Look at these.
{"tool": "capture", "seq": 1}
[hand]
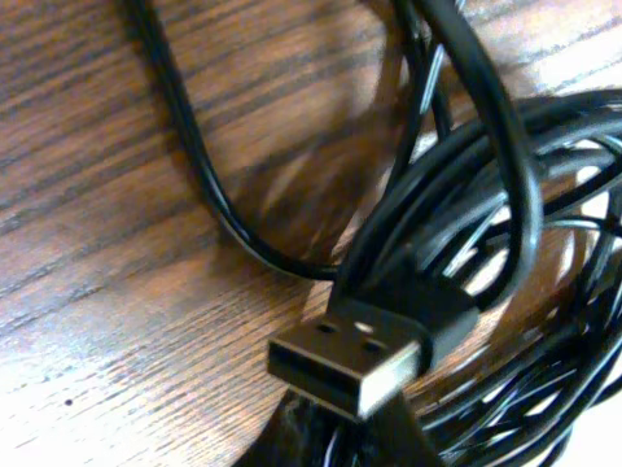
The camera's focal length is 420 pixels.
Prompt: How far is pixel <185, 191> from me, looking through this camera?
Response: 8.1 centimetres

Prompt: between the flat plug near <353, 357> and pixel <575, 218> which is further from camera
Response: Pixel <575, 218>

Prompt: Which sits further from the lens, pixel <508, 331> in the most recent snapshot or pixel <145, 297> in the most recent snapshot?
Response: Pixel <508, 331> in the most recent snapshot

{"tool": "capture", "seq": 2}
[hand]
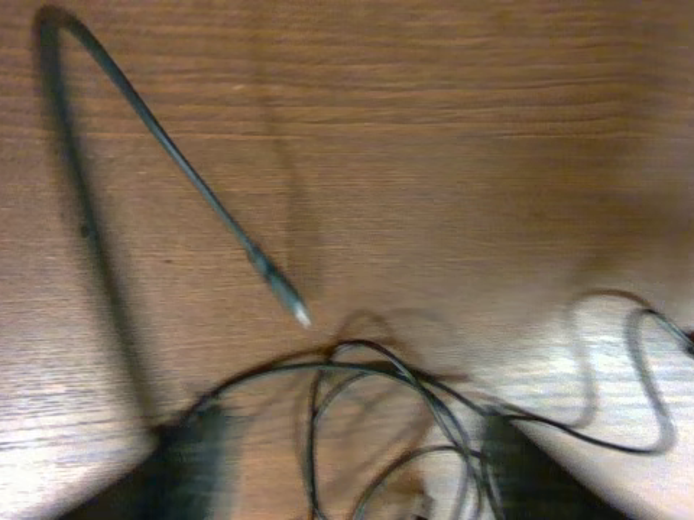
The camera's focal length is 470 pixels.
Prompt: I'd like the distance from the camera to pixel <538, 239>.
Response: 24.1 centimetres

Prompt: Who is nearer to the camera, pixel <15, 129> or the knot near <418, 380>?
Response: Pixel <15, 129>

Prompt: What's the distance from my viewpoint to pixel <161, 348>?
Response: 24.6 centimetres

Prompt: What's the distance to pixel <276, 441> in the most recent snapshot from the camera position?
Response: 27.0 centimetres

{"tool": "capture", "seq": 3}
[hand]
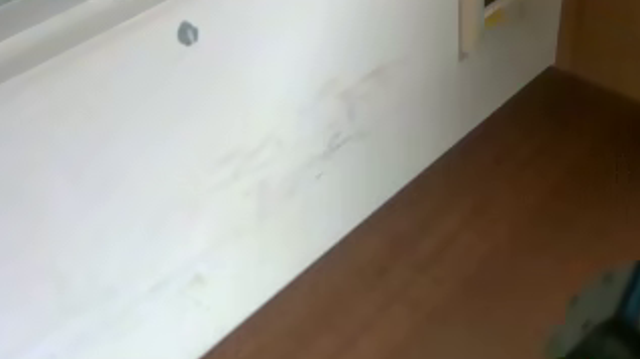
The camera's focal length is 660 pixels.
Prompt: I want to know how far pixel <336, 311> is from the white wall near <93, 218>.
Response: 28.8 centimetres

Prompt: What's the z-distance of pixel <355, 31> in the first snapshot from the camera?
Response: 8.0 centimetres

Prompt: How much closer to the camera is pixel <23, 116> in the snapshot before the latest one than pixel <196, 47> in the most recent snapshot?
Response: 35.9 centimetres

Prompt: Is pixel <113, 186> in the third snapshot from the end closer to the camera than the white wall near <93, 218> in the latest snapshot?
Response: Yes

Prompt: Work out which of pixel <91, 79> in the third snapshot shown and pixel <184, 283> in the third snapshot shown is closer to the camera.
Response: Pixel <91, 79> in the third snapshot shown

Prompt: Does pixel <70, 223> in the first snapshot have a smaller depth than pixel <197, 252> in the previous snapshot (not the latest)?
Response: Yes

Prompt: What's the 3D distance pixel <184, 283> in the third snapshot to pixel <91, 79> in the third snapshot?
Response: 23.0 centimetres

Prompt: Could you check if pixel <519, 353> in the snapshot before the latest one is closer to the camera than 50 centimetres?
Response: Yes

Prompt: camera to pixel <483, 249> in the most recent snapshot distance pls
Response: 77.3 centimetres

